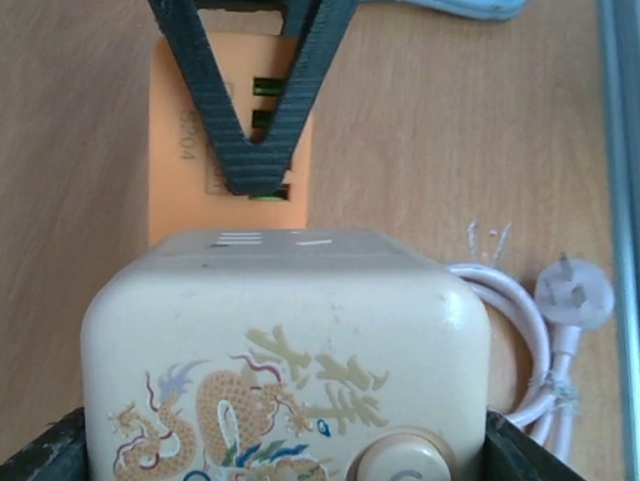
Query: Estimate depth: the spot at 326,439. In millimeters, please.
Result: 74 millimeters.
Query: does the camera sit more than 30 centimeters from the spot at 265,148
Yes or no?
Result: No.
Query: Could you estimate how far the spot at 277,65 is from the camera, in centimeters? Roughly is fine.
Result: 14 centimeters.
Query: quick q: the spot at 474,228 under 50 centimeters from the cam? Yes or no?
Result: Yes.
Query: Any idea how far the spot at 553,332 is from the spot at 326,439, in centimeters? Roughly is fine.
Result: 25 centimeters.
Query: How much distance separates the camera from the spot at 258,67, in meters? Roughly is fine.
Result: 0.14 meters.
